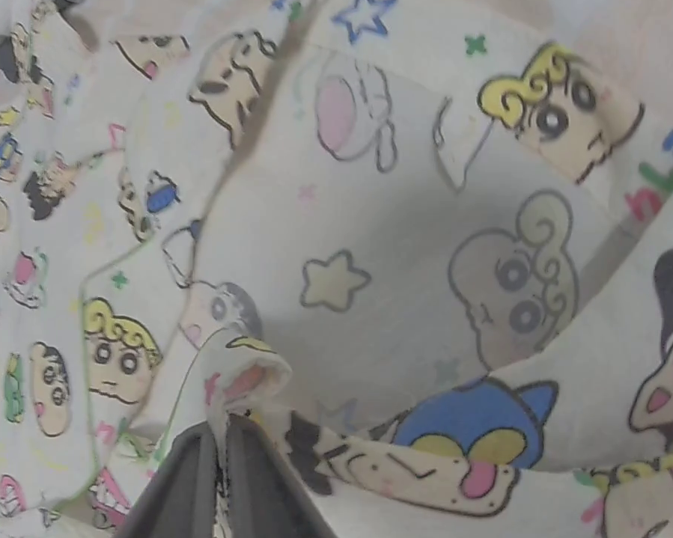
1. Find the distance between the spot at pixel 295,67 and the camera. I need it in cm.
14.6 cm.
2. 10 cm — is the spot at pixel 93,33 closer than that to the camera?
No.
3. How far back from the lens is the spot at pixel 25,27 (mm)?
190 mm.
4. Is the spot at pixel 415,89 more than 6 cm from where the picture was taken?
Yes.
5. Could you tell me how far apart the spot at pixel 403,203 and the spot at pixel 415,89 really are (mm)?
38 mm.
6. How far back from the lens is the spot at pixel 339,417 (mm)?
121 mm.
